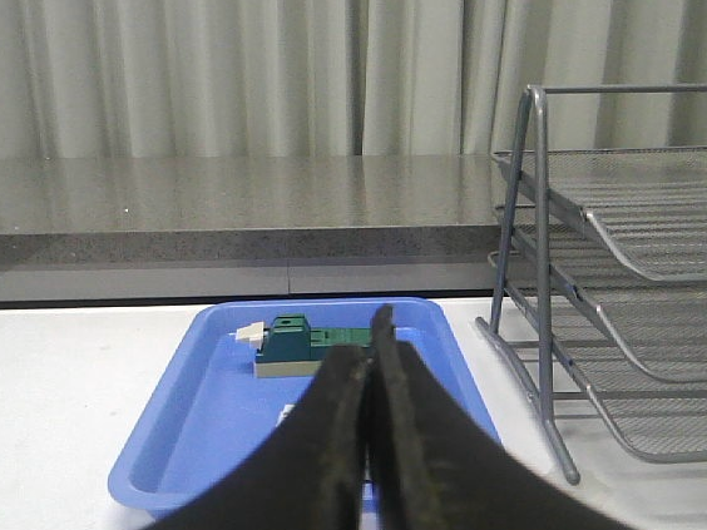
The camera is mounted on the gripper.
Q1. Looking at this photo, would you say the spot at pixel (479,523) is nearer to the camera than the tray at (203,394)? Reply YES or NO.
A1. YES

Q2. I'd like to know the distance between the spot at pixel (705,78) and the spot at pixel (357,26).
A2. 718 mm

Q3. Check: the spot at pixel (152,332) nearer than 300 mm to camera? Reply YES or NO.
A3. NO

Q4. The spot at pixel (705,78) is how far from the camera?
A4. 1240 mm

